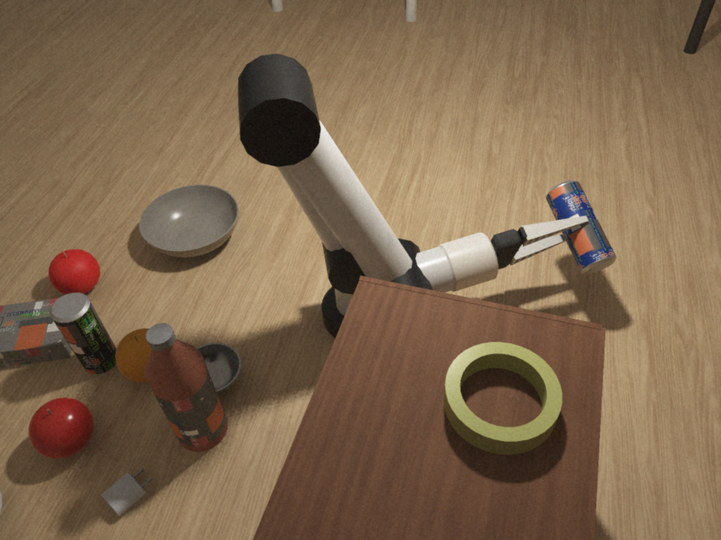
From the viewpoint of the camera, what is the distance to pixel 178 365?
0.722 meters

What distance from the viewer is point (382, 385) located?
588 mm

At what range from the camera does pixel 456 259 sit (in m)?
0.863

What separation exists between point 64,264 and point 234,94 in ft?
2.091

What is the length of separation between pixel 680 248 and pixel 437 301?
0.622 m

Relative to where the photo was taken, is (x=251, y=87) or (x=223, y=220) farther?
(x=223, y=220)

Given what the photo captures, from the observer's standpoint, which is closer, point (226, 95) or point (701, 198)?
point (701, 198)

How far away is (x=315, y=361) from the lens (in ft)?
3.063

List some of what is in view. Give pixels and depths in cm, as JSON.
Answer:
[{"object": "bowl", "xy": [189, 220], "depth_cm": 115.1}]

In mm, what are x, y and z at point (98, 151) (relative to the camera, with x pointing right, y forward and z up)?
(-557, 1320, 253)

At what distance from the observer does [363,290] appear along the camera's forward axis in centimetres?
67.0

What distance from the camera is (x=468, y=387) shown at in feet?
1.913

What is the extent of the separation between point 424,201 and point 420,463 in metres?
0.706

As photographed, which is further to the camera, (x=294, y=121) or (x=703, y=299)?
(x=703, y=299)

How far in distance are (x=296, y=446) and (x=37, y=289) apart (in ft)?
2.350

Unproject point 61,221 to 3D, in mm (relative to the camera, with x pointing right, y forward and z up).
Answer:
(-564, 1171, 91)

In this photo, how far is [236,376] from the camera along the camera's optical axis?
0.885 m

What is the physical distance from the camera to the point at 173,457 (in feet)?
2.742
